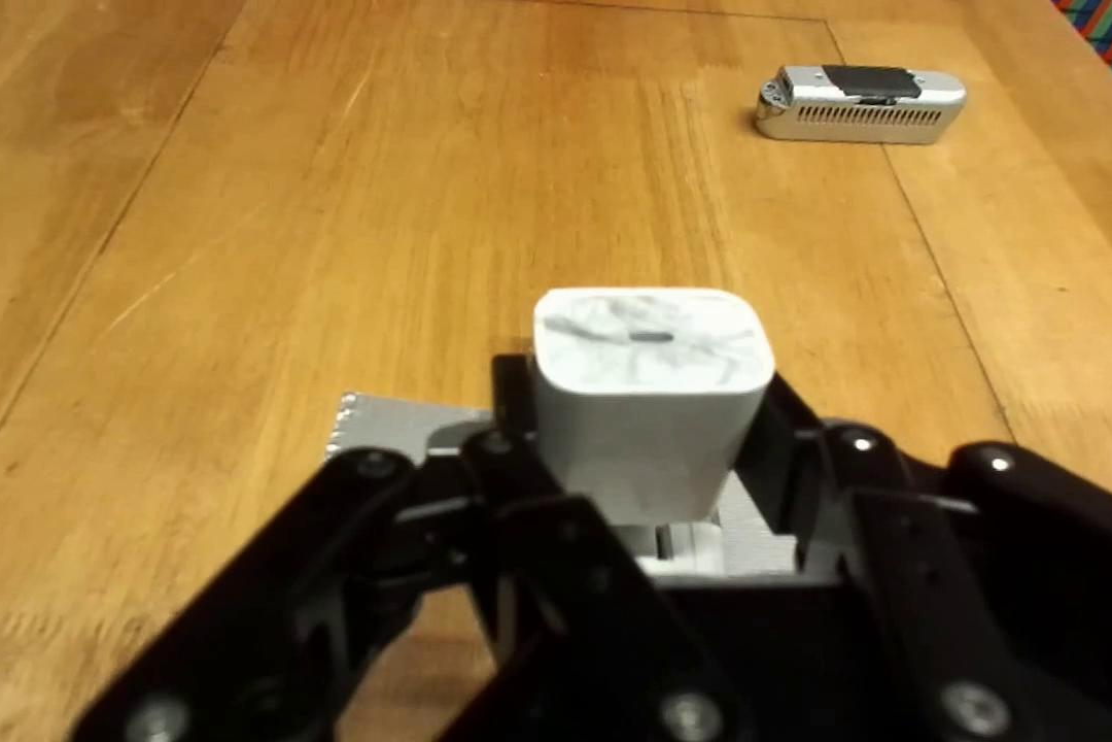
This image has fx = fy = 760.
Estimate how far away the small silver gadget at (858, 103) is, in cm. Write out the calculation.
Real size ~ 8.8 cm
Endpoints: (758, 100), (962, 107)
Size in the image = sqrt((962 - 758)**2 + (107 - 100)**2) = 204 px
Distance = focal length * real size / size in the image = 760 * 8.8 / 204 = 32.8 cm
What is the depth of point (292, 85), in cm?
34.2
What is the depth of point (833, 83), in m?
0.324
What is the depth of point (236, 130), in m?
0.318
